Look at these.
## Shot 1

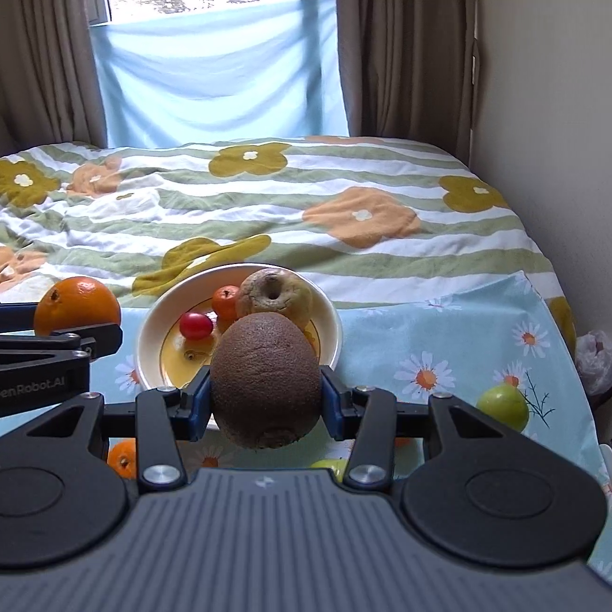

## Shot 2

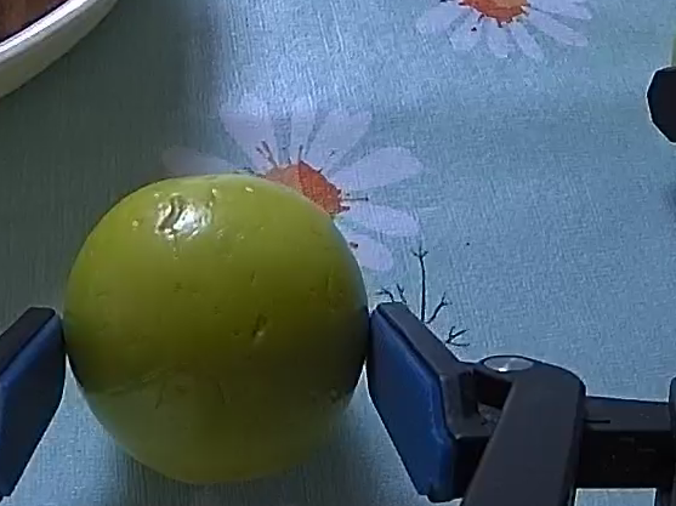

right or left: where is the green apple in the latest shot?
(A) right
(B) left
B

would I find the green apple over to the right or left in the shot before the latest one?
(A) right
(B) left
A

